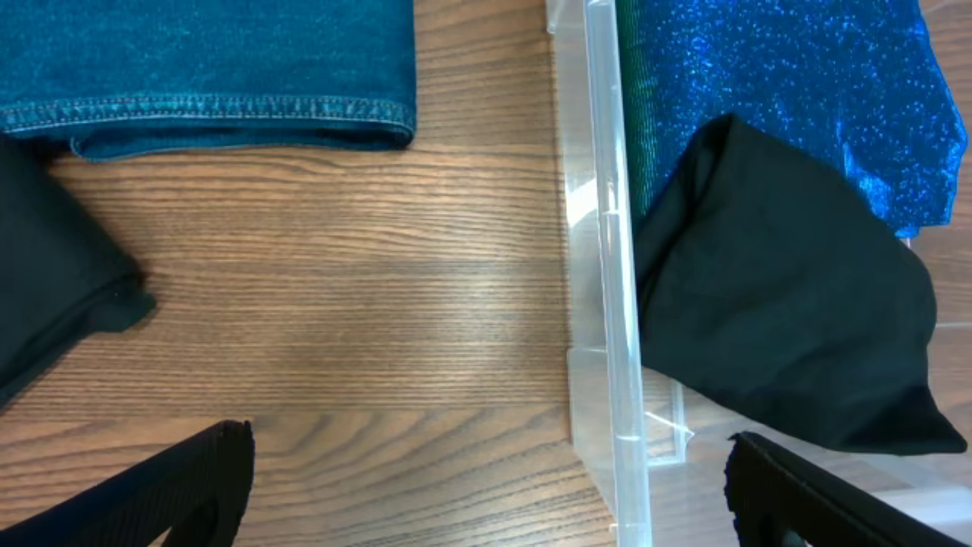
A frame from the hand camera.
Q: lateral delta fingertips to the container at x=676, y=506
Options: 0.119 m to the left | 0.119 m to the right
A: 0.119 m to the right
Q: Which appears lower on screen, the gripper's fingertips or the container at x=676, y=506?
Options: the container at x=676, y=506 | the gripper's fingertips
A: the container at x=676, y=506
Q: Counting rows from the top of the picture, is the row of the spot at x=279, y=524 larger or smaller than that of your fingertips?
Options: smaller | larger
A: larger
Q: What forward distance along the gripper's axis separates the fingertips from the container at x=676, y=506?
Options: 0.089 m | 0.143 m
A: 0.143 m
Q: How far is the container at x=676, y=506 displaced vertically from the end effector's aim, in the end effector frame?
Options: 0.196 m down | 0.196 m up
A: 0.196 m down
